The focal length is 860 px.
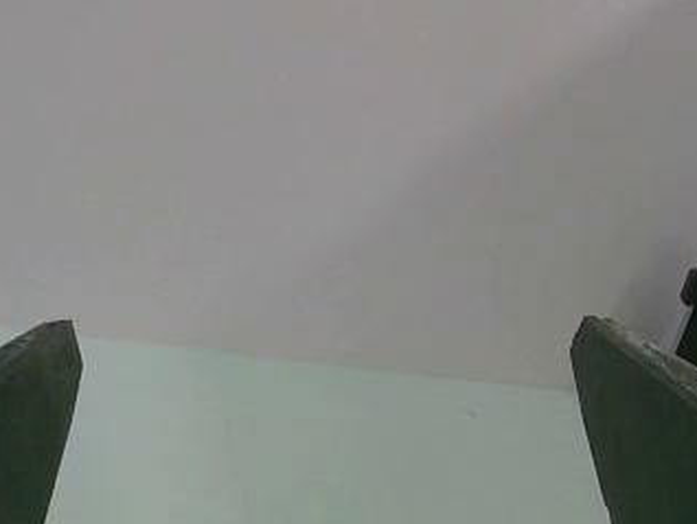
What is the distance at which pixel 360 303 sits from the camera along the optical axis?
83.6 cm

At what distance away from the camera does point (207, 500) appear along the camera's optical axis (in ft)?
2.04

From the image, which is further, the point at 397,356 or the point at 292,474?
the point at 397,356

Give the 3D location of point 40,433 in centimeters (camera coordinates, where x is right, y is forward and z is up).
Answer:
(-4.7, 13.0, -2.6)

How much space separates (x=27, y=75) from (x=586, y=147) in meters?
0.51

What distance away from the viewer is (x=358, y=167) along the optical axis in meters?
0.77

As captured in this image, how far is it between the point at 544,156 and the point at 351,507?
37.6 centimetres

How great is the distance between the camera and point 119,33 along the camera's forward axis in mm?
669

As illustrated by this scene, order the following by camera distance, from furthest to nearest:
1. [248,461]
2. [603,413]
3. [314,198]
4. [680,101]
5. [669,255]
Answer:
1. [669,255]
2. [680,101]
3. [314,198]
4. [248,461]
5. [603,413]

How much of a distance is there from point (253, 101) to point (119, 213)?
150 millimetres

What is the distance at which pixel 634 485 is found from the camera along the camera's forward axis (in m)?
0.12

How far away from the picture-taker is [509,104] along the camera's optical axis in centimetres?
78.4

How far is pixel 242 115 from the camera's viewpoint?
2.373 ft

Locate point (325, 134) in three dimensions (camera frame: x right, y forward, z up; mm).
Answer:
(-21, 750, 112)

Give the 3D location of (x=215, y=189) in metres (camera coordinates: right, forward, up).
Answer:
(-0.116, 0.746, 0.064)

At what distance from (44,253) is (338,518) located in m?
0.33

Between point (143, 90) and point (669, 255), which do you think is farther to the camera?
point (669, 255)

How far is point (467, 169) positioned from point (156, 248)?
295 millimetres

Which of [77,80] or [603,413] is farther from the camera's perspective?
[77,80]

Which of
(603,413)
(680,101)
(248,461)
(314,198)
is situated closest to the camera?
(603,413)

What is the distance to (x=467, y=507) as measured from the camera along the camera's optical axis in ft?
2.31

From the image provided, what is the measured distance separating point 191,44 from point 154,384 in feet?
0.94

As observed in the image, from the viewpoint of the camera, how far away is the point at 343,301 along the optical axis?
0.83 m
